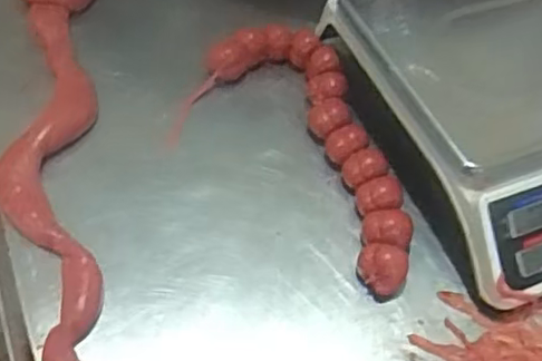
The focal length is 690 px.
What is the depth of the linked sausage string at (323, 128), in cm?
64.8
